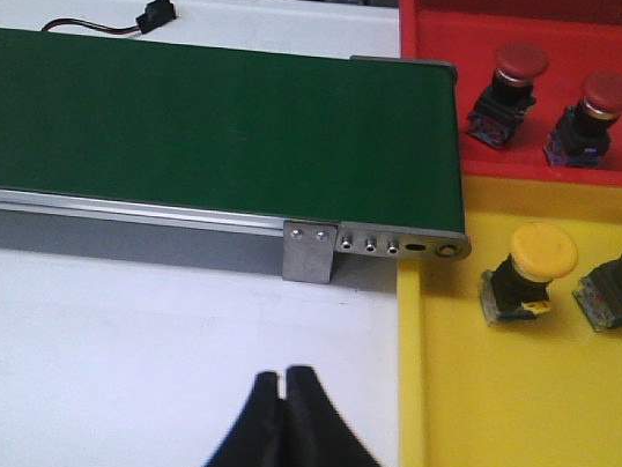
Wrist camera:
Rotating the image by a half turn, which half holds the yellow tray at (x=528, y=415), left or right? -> Left
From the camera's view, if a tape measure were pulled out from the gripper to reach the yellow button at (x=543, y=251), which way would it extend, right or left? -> Right
